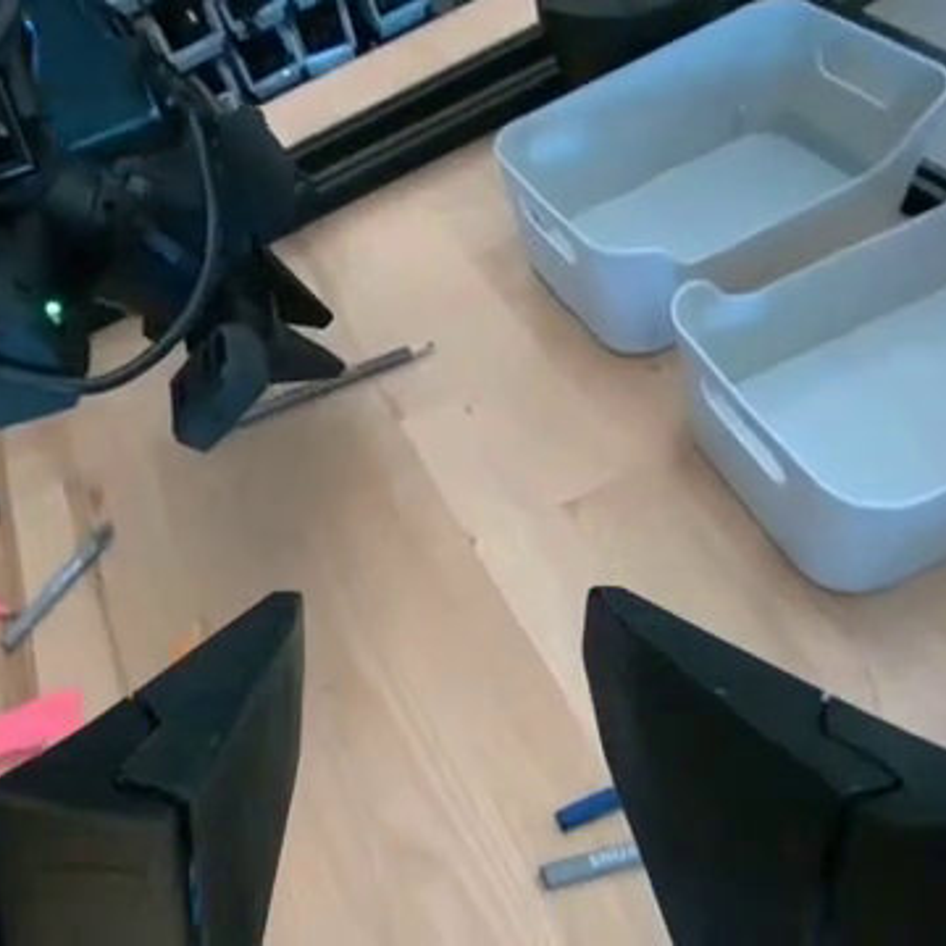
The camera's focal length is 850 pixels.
<question>Tell me whether the grey crayon at (595, 857) is above or below the gripper axis in the wrist view, and how far.</question>
<answer>195 mm down</answer>
<question>Distance from the end of the fingers to the pale grey-white rectangular plastic bin at (944, 382), please.</question>
<answer>396 mm</answer>
<question>how far left or right do the fingers have to go to be in line with the grey crayon at (595, 857)</question>
<answer>79 mm right</answer>
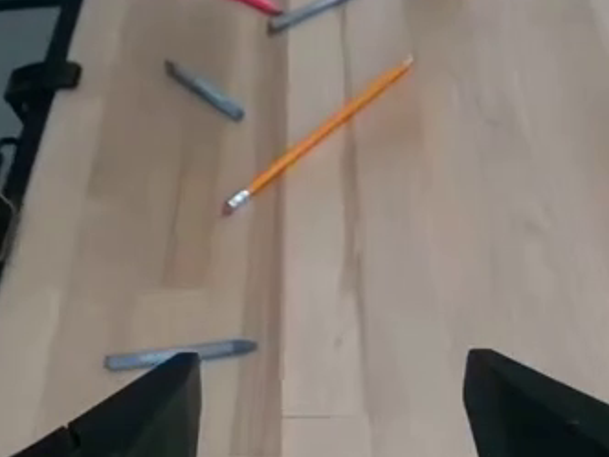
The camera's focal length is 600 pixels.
<question>Tell me whether the orange pencil at (384, 83) is above or below the gripper axis in the wrist view, and how far.</question>
<answer>34 mm up</answer>
<question>Distance from the end of the fingers to the grey stick at (221, 349), please.</question>
<answer>234 mm</answer>
<question>how far left or right do the fingers have to go to be in line with the orange pencil at (384, 83)</question>
<answer>68 mm right</answer>
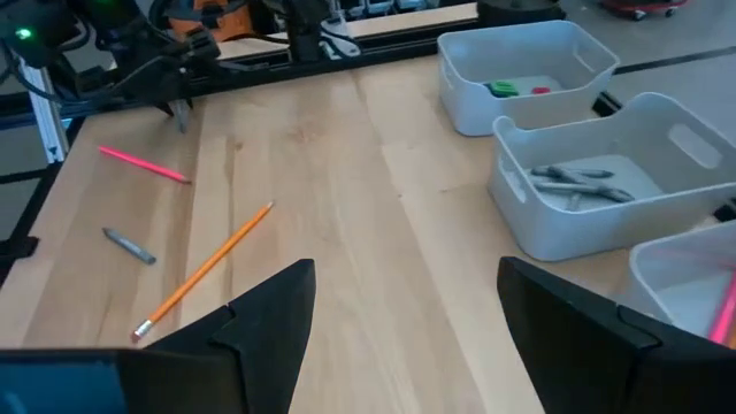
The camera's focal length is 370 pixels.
<question>Distance from the end of the fingers to the grey crayon at (121, 240), please.</question>
<answer>397 mm</answer>
<question>how far left or right do the fingers have to go to be in line with the orange pencil at (208, 265)</question>
<answer>172 mm left</answer>
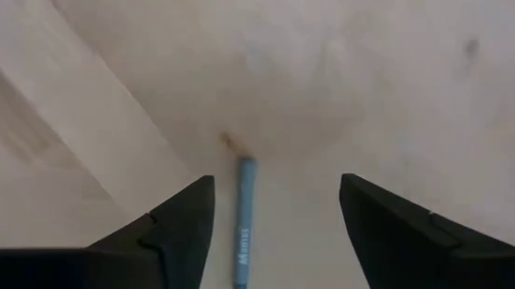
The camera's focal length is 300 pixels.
<question>Distance from the end of the fingers to the grey-blue pen at (247, 164), please.</question>
<answer>57 mm</answer>
